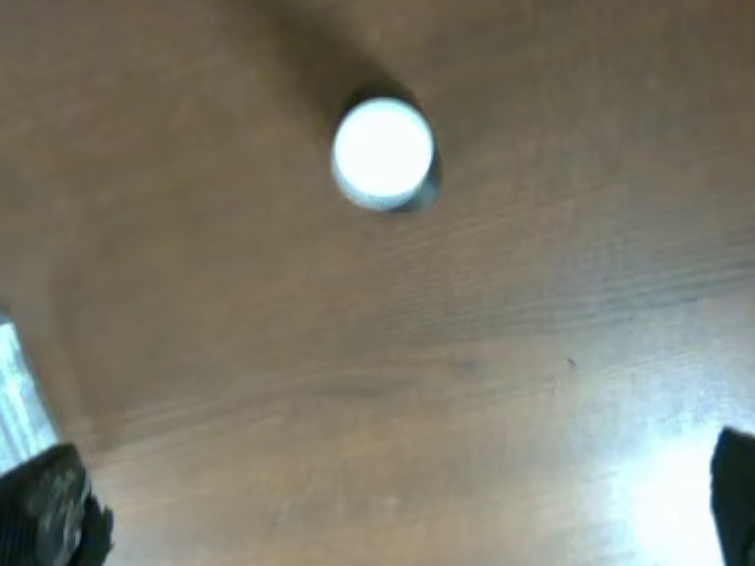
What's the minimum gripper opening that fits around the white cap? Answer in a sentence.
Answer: The physical width of the white cap comes out to 3.1 cm.
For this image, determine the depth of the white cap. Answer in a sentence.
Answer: From the viewpoint of this photo, the white cap is 19.5 cm away.
